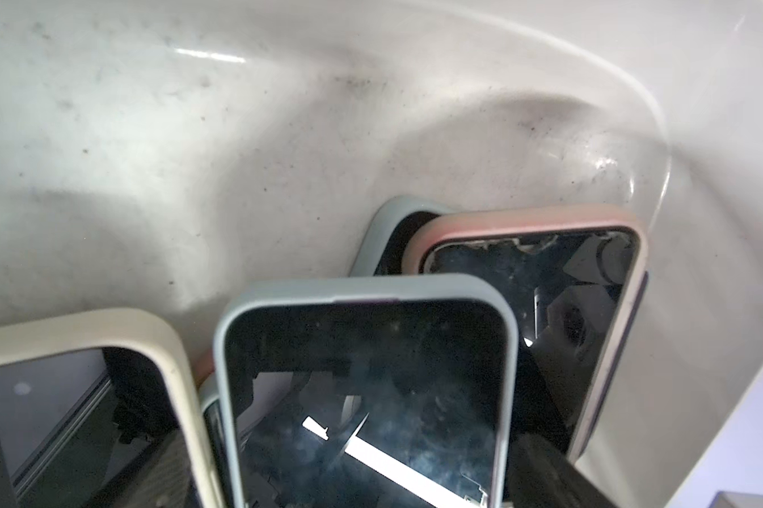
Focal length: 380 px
wrist frame vert delta from the gripper's centerline to the pink-cased phone ... 2.8 cm up
left or right from the fingertips to the pink-cased phone ... Right
remaining stroke from the fingertips to the pink-cased phone ... 4.3 cm
